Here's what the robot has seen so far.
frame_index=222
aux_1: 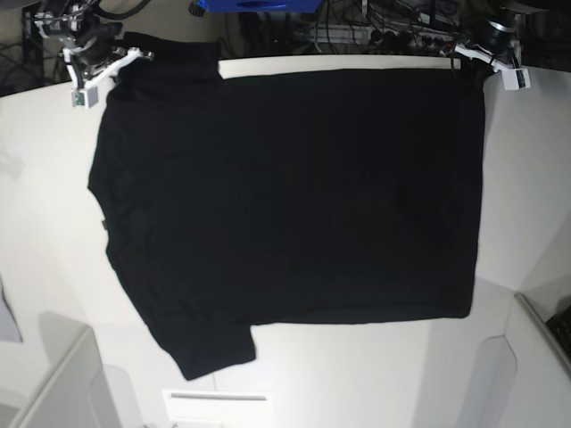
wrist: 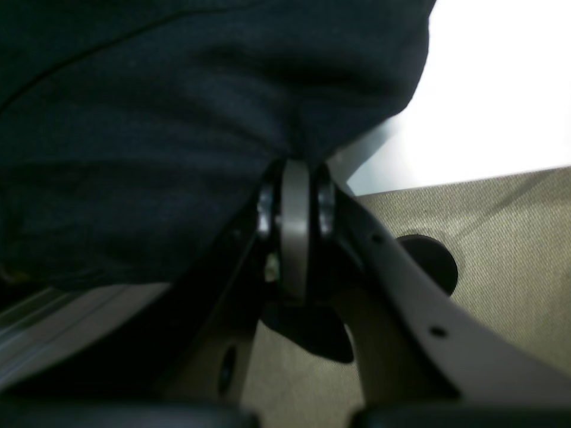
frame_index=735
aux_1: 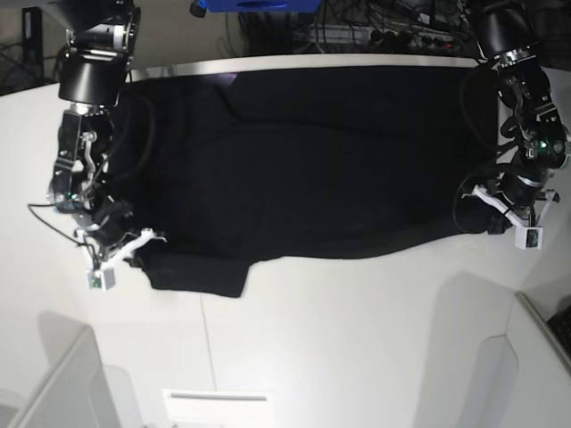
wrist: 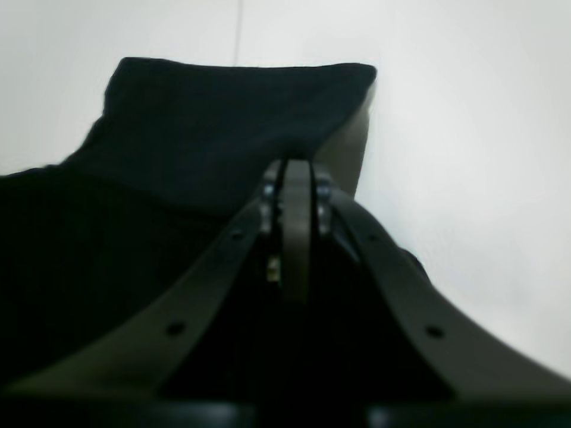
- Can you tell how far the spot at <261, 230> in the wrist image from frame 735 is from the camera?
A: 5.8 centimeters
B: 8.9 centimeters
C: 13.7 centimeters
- B
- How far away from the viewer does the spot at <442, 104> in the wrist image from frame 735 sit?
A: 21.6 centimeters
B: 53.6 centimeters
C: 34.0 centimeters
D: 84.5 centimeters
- A
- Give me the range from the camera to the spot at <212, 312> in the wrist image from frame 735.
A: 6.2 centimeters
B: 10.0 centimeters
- A
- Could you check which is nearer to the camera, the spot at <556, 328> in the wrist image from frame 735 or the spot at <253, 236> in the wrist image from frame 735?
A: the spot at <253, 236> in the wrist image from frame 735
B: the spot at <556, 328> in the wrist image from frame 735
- A
